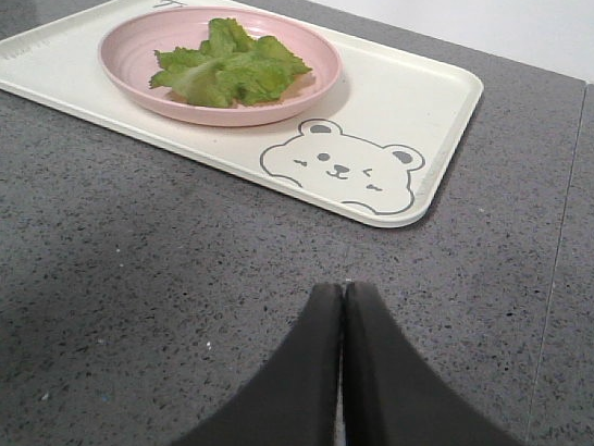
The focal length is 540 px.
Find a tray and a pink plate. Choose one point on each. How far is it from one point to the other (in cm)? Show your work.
Tray: pixel (366, 156), depth ≈ 41.3 cm
Pink plate: pixel (126, 48), depth ≈ 46.4 cm
Difference in the image plane ≈ 22.4 cm
Depth difference = 46.4 - 41.3 = 5.1 cm
Straight-line distance = √(difference in the image plane² + depth difference²) = √(22.4² + 5.1²) = 23.0 cm
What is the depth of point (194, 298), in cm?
28.4
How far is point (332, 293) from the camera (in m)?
0.110
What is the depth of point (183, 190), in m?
0.350
